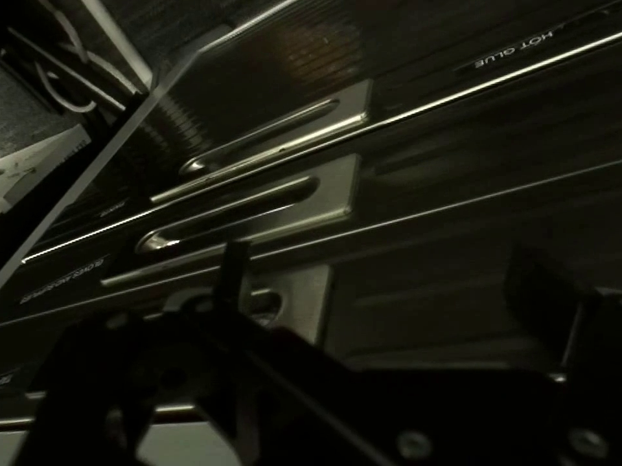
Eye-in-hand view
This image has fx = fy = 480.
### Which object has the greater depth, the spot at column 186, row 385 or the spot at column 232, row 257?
The spot at column 232, row 257, by depth.

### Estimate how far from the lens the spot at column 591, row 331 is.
Its depth is about 10.0 centimeters.

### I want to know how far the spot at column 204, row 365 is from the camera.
It's 11.2 centimeters away.

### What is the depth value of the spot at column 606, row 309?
Roughly 11.6 centimeters from the viewpoint.

